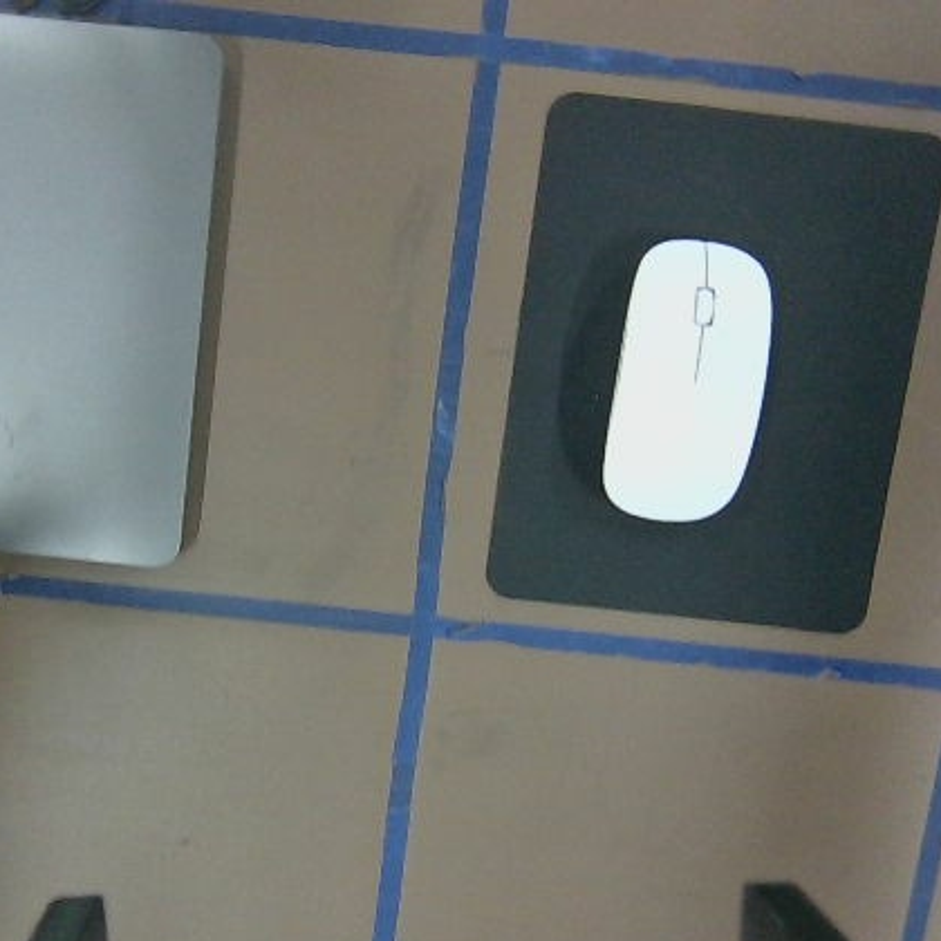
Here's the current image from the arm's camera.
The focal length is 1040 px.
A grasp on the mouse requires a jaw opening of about 59 mm.
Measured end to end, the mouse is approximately 112 mm.
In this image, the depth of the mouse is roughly 410 mm.
